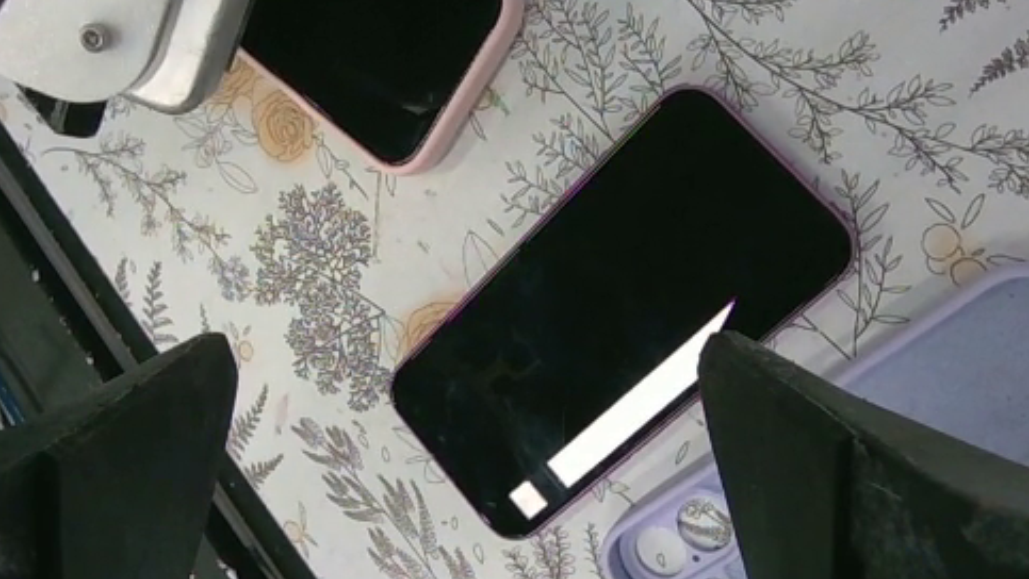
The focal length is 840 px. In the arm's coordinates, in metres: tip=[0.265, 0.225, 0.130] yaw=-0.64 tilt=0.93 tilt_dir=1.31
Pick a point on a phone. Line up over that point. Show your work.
Phone: at (691, 235)
Going straight down, the gripper lands at: (630, 302)
Offset right in the image ≈ 0.018 m
Offset up in the image ≈ 0.021 m
Image right, in the arm's axes = (cos(yaw), sin(yaw)) = (cos(-0.64), sin(-0.64)) = (0.802, -0.597)
Image up, in the arm's axes = (-sin(yaw), cos(yaw)) = (0.597, 0.802)
Move = offset right × image right + offset up × image up = 0.018 × (0.802, -0.597) + 0.021 × (0.597, 0.802) = (0.027, 0.006) m
Target = tip + move = (0.265, 0.225) + (0.027, 0.006) = (0.292, 0.231) m
Length of the move = √(0.027² + 0.006²) = 0.028 m
Already lined up (within 0.02 m)? 0.028 ≥ 0.02, so no
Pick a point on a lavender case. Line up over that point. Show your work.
Lavender case: at (1019, 369)
Going straight down, the gripper lands at: (630, 302)
Offset right in the image ≈ 0.100 m
Offset up in the image ≈ -0.013 m
Image right, in the arm's axes = (cos(yaw), sin(yaw)) = (cos(-0.64), sin(-0.64)) = (0.802, -0.597)
Image up, in the arm's axes = (-sin(yaw), cos(yaw)) = (0.597, 0.802)
Move = offset right × image right + offset up × image up = 0.100 × (0.802, -0.597) + (-0.013) × (0.597, 0.802) = (0.072, -0.070) m
Target = tip + move = (0.265, 0.225) + (0.072, -0.070) = (0.337, 0.155) m
Length of the move = √(0.072² + (-0.070)²) = 0.100 m
Already lined up (within 0.02 m)? 0.100 ≥ 0.02, so no
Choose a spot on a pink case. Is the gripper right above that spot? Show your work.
Pink case: at (497, 43)
Going straight down, the gripper lands at: (630, 302)
Offset right in the image ≈ -0.039 m
Offset up in the image ≈ 0.079 m
Image right, in the arm's axes = (cos(yaw), sin(yaw)) = (cos(-0.64), sin(-0.64)) = (0.802, -0.597)
Image up, in the arm's axes = (-sin(yaw), cos(yaw)) = (0.597, 0.802)
Move = offset right × image right + offset up × image up = -0.039 × (0.802, -0.597) + 0.079 × (0.597, 0.802) = (0.016, 0.087) m
Target = tip + move = (0.265, 0.225) + (0.016, 0.087) = (0.281, 0.312) m
Length of the move = √(0.016² + 0.087²) = 0.088 m
Lined up (within 0.02 m)? 0.088 ≥ 0.02, so no
